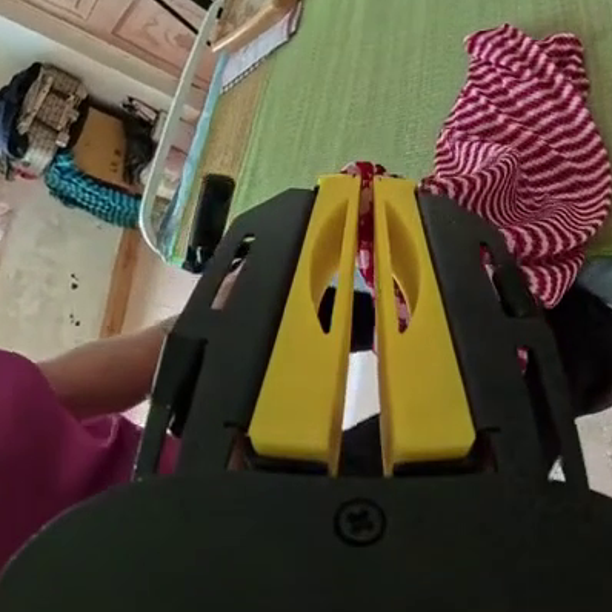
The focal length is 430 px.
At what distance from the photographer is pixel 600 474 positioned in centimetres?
80.3

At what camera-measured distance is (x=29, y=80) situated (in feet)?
6.59

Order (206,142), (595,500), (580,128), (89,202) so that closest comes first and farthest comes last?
(595,500) < (580,128) < (206,142) < (89,202)

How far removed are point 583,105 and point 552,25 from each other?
0.517 ft

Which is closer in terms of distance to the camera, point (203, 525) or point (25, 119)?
point (203, 525)

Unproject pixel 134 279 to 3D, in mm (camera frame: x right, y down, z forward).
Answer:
(-1369, -167, 3369)

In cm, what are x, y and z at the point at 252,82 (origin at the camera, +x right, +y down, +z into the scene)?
(-15.9, -59.6, 106.8)

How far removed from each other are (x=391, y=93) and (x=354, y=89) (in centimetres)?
10.3

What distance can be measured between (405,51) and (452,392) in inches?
28.74

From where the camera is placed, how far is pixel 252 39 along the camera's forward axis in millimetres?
1088

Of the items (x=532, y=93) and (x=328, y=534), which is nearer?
(x=328, y=534)

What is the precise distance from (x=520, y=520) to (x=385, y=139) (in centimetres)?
67.1

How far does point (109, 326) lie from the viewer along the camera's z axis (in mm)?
3358

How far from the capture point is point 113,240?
10.676 ft

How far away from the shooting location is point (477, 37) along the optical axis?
0.45 meters

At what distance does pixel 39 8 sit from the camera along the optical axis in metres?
1.67

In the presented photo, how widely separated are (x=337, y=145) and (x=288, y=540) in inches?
29.72

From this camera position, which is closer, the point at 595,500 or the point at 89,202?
the point at 595,500

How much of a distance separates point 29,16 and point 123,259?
193.1 cm

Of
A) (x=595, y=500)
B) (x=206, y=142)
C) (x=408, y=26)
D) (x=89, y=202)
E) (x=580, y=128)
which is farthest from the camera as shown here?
(x=89, y=202)

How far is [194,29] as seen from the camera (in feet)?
4.89

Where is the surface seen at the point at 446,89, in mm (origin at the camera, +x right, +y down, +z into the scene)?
(206, -312, 557)

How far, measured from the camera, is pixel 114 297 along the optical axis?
3.33 m
